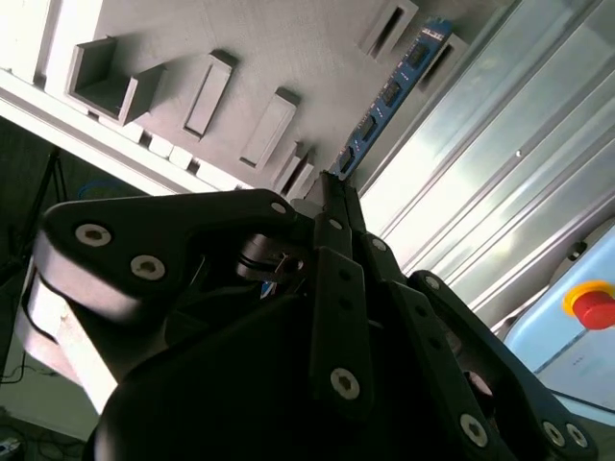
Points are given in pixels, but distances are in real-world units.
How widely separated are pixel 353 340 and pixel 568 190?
11.41 inches

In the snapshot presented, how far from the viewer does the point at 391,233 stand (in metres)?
0.317

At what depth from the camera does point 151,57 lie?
248 millimetres

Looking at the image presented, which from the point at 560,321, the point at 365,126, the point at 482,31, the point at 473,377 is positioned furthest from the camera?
the point at 560,321

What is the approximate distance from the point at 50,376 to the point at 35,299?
6.610ft

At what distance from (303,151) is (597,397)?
369 mm

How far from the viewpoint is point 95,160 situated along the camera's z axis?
295 millimetres

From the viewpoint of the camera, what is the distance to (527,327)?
314 mm

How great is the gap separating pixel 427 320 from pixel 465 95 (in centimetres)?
21.3

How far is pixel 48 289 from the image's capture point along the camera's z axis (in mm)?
72

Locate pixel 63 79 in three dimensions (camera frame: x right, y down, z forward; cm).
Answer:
(-17.1, -10.5, 26.6)

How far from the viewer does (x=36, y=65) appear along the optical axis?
0.262 metres

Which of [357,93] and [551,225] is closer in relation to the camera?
[357,93]

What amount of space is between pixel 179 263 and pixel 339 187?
9.1 cm

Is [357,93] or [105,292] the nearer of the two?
[105,292]

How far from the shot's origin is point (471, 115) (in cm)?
26.3

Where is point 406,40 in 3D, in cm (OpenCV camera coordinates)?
(6.2, -11.5, 23.3)

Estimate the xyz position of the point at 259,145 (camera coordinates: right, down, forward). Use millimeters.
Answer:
(-32, -57, 266)

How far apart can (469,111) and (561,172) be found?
0.089 meters

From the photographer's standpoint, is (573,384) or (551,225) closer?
(551,225)

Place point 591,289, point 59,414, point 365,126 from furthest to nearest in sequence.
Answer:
1. point 59,414
2. point 591,289
3. point 365,126

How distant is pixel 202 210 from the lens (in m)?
0.095

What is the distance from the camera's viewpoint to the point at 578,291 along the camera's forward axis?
0.942 feet
